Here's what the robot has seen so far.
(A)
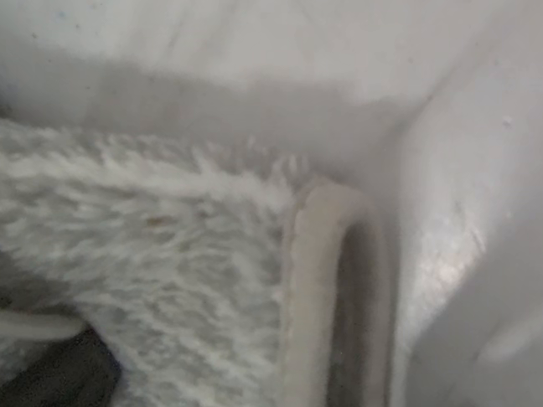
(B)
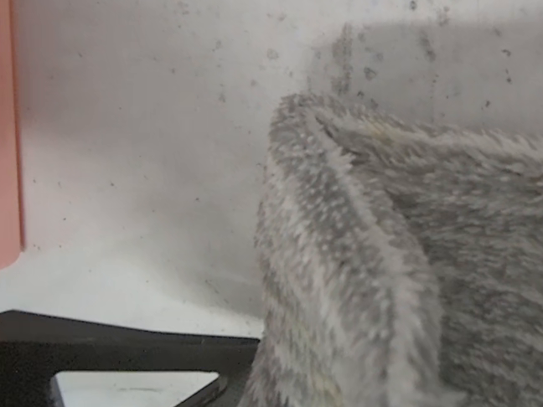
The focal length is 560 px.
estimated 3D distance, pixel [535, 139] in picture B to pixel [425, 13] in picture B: 0.043 metres
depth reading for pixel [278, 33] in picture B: 0.179 metres
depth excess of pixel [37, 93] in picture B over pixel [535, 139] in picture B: 0.174 metres
